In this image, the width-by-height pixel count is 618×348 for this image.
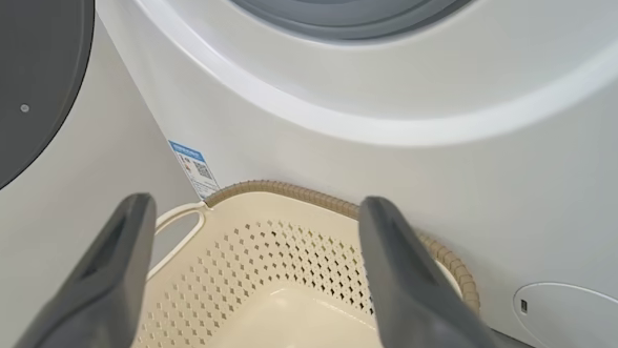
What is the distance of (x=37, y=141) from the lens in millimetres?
445

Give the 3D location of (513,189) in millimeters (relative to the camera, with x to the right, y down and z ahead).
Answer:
(122, 9, 328)

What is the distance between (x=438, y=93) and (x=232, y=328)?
345 millimetres

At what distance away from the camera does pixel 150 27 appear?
0.45 metres

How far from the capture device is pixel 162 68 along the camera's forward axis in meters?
0.49

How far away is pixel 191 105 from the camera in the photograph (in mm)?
504

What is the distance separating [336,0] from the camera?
1.143ft

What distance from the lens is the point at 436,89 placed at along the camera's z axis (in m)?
0.33

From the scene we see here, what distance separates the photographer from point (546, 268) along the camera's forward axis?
1.183 ft

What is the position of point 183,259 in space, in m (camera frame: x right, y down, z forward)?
(-0.123, 0.083, 0.499)

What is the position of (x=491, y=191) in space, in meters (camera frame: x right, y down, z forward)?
(0.113, 0.010, 0.340)

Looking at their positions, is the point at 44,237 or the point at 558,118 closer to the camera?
the point at 558,118

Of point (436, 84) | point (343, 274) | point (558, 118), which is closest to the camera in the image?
point (558, 118)

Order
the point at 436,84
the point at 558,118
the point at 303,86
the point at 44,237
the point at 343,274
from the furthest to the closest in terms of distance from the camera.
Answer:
the point at 44,237
the point at 343,274
the point at 303,86
the point at 436,84
the point at 558,118

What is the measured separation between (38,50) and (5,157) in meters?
0.11

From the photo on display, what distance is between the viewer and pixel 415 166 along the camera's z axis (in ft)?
1.20

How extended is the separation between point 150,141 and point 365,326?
19.14 inches

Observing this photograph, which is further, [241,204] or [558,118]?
[241,204]

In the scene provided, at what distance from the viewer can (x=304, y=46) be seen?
37.3 cm

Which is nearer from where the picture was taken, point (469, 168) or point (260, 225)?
point (469, 168)

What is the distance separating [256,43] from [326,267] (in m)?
0.23

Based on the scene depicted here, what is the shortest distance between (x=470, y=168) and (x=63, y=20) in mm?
337

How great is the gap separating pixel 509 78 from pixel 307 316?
13.36 inches
